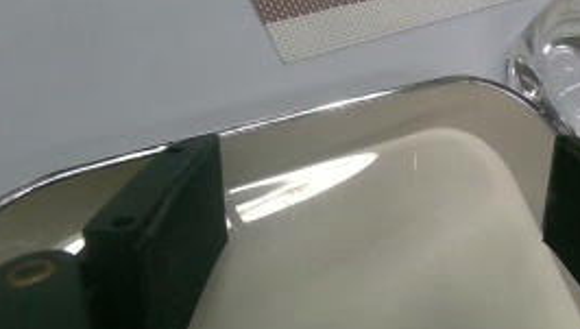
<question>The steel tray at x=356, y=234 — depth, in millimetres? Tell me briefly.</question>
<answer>Somewhere near 127 mm.</answer>
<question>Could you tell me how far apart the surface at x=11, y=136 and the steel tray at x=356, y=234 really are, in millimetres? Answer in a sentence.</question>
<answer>That's roughly 89 mm.</answer>
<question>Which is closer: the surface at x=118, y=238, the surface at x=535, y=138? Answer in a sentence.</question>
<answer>It's the surface at x=118, y=238.</answer>
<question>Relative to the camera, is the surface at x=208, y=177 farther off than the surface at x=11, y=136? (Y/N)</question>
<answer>N.</answer>
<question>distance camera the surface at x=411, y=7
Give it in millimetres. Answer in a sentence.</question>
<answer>I'd say 162 mm.</answer>
